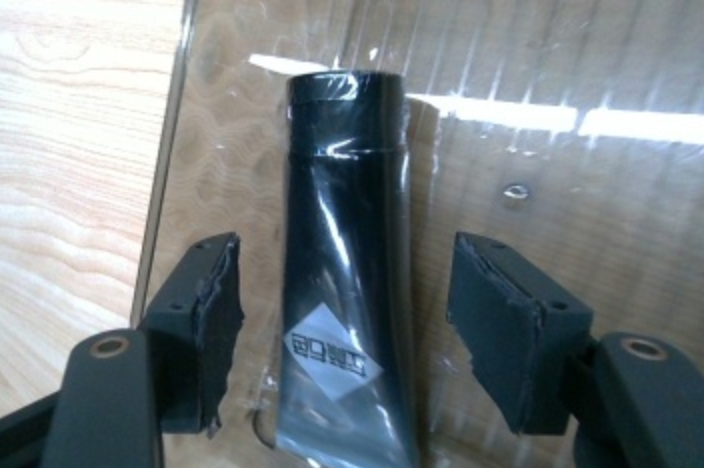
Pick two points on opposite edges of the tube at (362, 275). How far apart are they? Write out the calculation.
True size ~ 3.8 cm
Edges: (285, 277), (407, 274)
Size in the image = sqrt((407 - 285)**2 + (277 - 274)**2) = 122 px
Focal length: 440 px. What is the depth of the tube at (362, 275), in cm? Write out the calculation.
Distance from the camera = focal length * true size / size in the image = 440 * 3.8 / 122 = 13.7 cm
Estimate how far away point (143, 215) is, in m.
0.225
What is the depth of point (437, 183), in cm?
14.9
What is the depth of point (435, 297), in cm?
15.2
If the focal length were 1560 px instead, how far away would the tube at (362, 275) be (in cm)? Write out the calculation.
Distance from the camera = focal length * true size / size in the image = 1560 * 3.8 / 122 = 48.6 cm
